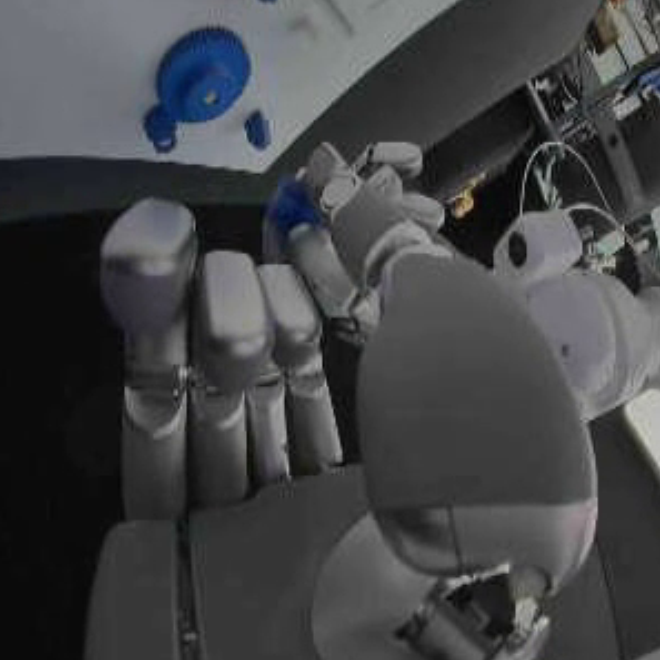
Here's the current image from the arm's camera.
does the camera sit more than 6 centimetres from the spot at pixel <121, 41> yes
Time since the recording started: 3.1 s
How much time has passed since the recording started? 3.1 seconds have passed since the recording started.
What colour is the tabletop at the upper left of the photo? The tabletop is white.
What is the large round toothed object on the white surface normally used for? Transmitting rotation in a mechanism
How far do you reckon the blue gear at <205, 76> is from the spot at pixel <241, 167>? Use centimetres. 15.4 centimetres
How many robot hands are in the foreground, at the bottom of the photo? Just one
